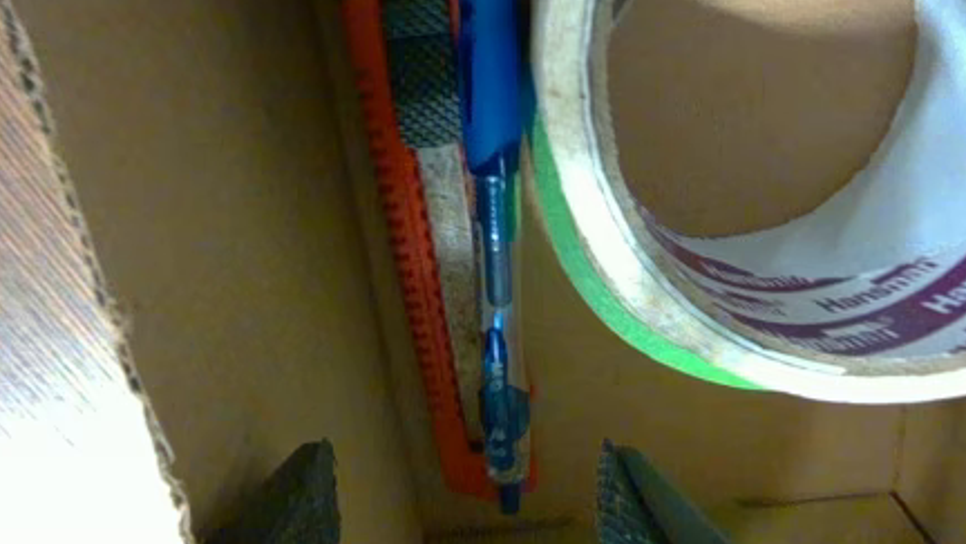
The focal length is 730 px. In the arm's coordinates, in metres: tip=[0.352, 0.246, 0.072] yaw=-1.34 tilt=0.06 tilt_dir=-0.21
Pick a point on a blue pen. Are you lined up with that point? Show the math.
Blue pen: pixel (488, 148)
Going straight down, the gripper lands at: (464, 266)
Offset right in the picture ≈ 0.004 m
Offset up in the picture ≈ 0.028 m
Picture right, in the arm's axes = (cos(yaw), sin(yaw)) = (cos(-1.34), sin(-1.34)) = (0.229, -0.973)
Picture up, in the arm's axes = (-sin(yaw), cos(yaw)) = (0.973, 0.229)
Move = offset right * picture right + offset up * picture up = 0.004 * (0.229, -0.973) + 0.028 * (0.973, 0.229) = (0.028, 0.003) m
New position = tip + move = (0.352, 0.246) + (0.028, 0.003) = (0.380, 0.249) m
Distance to move = sqrt(0.028^2 + 0.003^2) = 0.028 m
Lined up (within 0.02 m)? 0.028 >= 0.02, so no
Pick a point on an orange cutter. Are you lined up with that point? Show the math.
Orange cutter: pixel (412, 216)
Going straight down, the gripper lands at: (464, 266)
Offset right in the picture ≈ -0.011 m
Offset up in the picture ≈ 0.011 m
Picture right, in the arm's axes = (cos(yaw), sin(yaw)) = (cos(-1.34), sin(-1.34)) = (0.229, -0.973)
Picture up, in the arm's axes = (-sin(yaw), cos(yaw)) = (0.973, 0.229)
Move = offset right * picture right + offset up * picture up = -0.011 * (0.229, -0.973) + 0.011 * (0.973, 0.229) = (0.008, 0.013) m
New position = tip + move = (0.352, 0.246) + (0.008, 0.013) = (0.360, 0.259) m
Distance to move = sqrt(0.008^2 + 0.013^2) = 0.015 m
Lined up (within 0.02 m)? 0.015 < 0.02, so yes
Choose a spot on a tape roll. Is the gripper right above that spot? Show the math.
Tape roll: pixel (812, 327)
Going straight down, the gripper lands at: (464, 266)
Offset right in the picture ≈ 0.049 m
Offset up in the picture ≈ 0.013 m, ignoring height (the point only appears below the landing spot because of the viewpoint)
Picture right, in the arm's axes = (cos(yaw), sin(yaw)) = (cos(-1.34), sin(-1.34)) = (0.229, -0.973)
Picture up, in the arm's axes = (-sin(yaw), cos(yaw)) = (0.973, 0.229)
Move = offset right * picture right + offset up * picture up = 0.049 * (0.229, -0.973) + 0.013 * (0.973, 0.229) = (0.024, -0.045) m
New position = tip + move = (0.352, 0.246) + (0.024, -0.045) = (0.376, 0.201) m
Distance to move = sqrt(0.024^2 + (-0.045)^2) = 0.051 m
Lined up (within 0.02 m)? 0.051 >= 0.02, so no
